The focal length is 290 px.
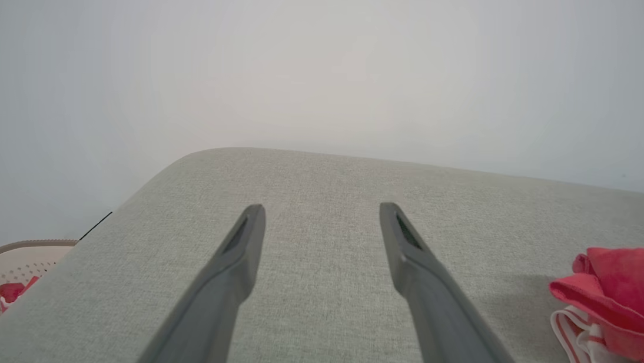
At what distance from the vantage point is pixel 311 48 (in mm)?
471

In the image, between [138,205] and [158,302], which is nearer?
[158,302]

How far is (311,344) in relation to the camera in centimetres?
19.2

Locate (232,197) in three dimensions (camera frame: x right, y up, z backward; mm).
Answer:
(-97, -17, -314)

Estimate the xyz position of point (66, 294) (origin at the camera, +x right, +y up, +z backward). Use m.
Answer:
(-0.203, -0.090, -0.227)

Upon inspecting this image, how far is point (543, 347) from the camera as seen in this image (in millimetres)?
192

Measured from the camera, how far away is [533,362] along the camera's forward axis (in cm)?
18.5

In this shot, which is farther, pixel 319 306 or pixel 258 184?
pixel 258 184

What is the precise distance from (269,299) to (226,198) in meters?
0.14

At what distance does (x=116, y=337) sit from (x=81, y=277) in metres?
0.08

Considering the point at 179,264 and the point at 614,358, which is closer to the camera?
the point at 614,358

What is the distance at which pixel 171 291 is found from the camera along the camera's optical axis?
8.80 inches

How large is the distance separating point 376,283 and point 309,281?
0.170ft

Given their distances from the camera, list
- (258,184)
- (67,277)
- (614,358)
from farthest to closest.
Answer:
1. (258,184)
2. (67,277)
3. (614,358)

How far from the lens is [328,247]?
0.845 feet

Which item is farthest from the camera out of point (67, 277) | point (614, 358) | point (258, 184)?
point (258, 184)

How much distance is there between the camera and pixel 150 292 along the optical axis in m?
0.22

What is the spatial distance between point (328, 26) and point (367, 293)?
410 millimetres

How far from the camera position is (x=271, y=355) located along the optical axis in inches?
7.37

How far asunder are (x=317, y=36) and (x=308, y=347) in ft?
1.44

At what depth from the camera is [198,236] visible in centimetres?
26.9

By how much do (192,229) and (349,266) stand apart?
15.1 centimetres

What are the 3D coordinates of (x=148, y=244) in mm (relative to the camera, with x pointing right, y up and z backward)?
(-158, -57, -263)
